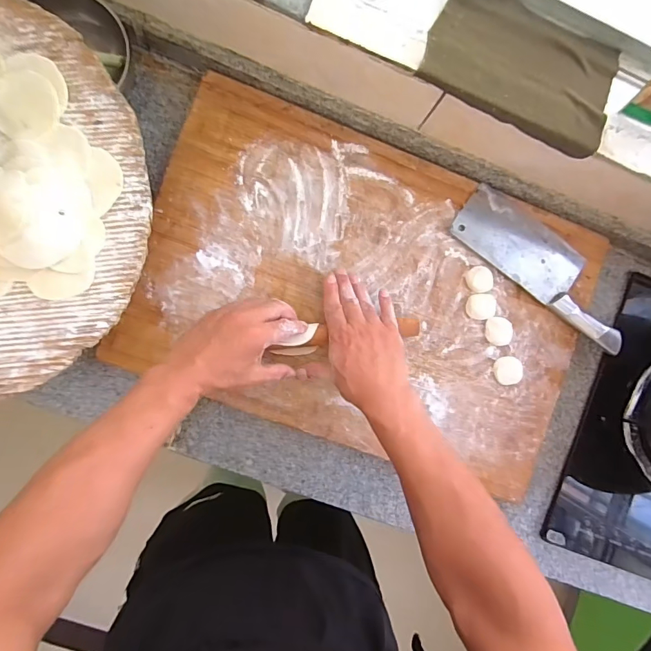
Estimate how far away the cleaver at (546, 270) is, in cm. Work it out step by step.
Edge pixels: (457, 214), (622, 339)
Real size ≈ 28.1 cm
Size in pixels = √((622 - 457)² + (339 - 214)²) = 207 px
Focal length ≈ 430 px
Depth = focal length × real size / size in pixels = 430 × 28.1 / 207 = 58.4 cm
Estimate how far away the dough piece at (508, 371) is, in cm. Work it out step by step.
Edge pixels: (492, 371), (523, 371)
Real size ≈ 4.1 cm
Size in pixels = 523 - 492 = 31 px
Depth = focal length × real size / size in pixels = 430 × 4.1 / 31 = 56.9 cm
